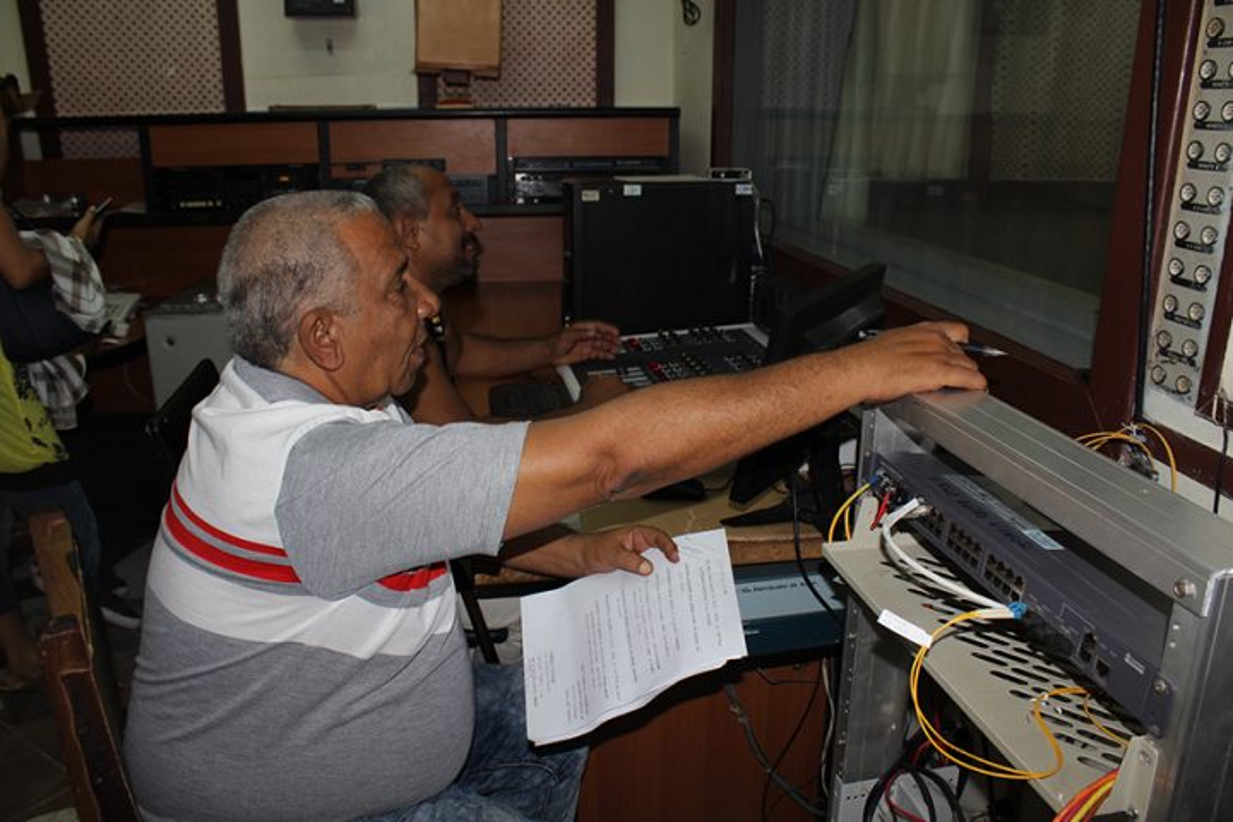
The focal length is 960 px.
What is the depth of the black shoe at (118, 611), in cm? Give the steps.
Edges: (100, 610), (140, 610)
Physical size parallel to the image plane: about 10.9 cm
Apparent size = 140 - 100 = 40 px
Distance = focal length * physical size / apparent size = 960 * 10.9 / 40 = 261.6 cm
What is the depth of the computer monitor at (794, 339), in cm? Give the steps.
Edges: (868, 263), (814, 499)
Physical size parallel to the image plane: about 33.5 cm
Apparent size = sqrt((868 - 814)^2 + (499 - 263)^2) = 242 px
Distance = focal length * physical size / apparent size = 960 * 33.5 / 242 = 132.9 cm
